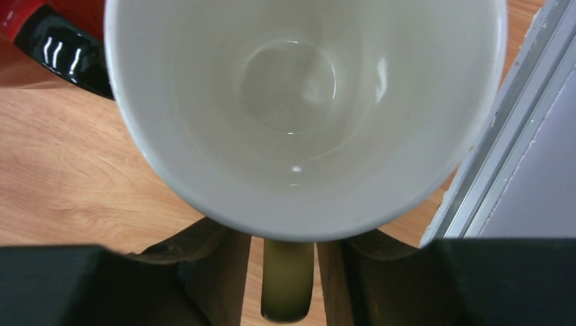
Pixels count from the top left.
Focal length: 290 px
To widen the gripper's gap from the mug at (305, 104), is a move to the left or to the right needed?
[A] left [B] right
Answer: A
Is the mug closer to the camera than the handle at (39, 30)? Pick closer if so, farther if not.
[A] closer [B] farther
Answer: B
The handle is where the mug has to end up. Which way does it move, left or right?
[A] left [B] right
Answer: A
